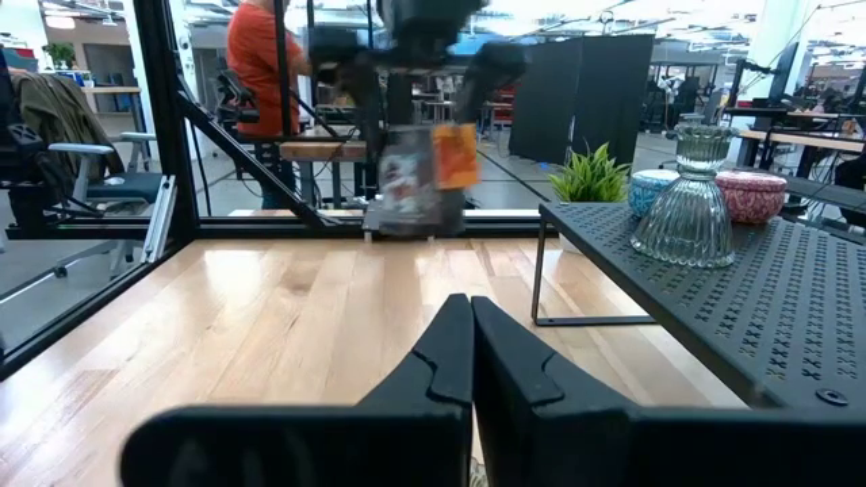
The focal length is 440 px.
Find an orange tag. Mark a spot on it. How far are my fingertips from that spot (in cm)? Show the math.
Where the fingertips would meet: at (474, 319), depth ≈ 10.9 cm
Orange tag: at (455, 160), depth ≈ 35.6 cm
Forward = object depth - fingertip depth = 35.6 - 10.9 = 24.7 cm
Right of the fingertips ≈ 0.9 cm
Down from the fingertips ≈ -8.7 cm
Total distance = √(forward² + right² + down²) = √(24.7² + 0.9² + (-8.7)²) = 26.2 cm
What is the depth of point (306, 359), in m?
0.421
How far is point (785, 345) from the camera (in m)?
0.204
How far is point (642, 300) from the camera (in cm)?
26.3
